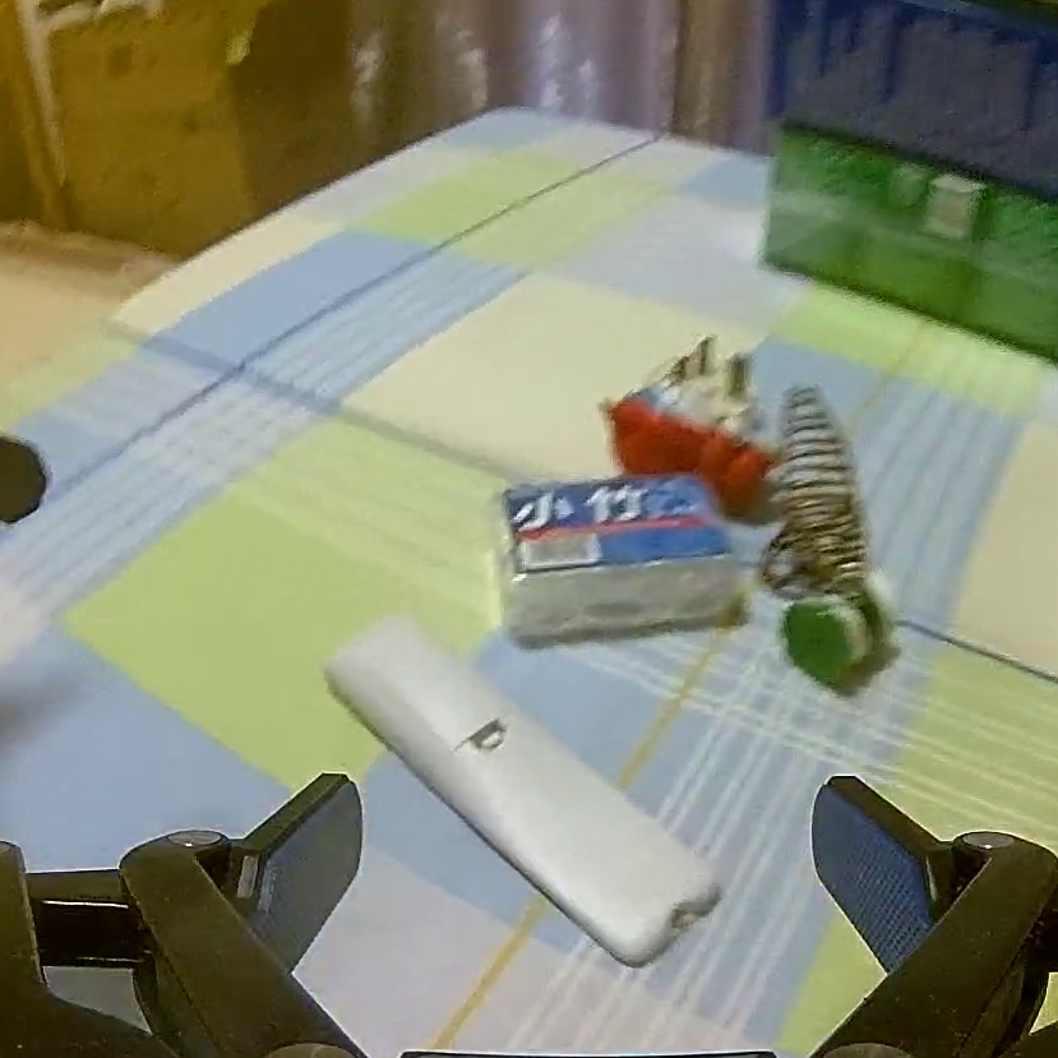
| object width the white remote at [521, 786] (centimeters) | 3.7 |
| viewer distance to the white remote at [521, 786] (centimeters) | 27.3 |
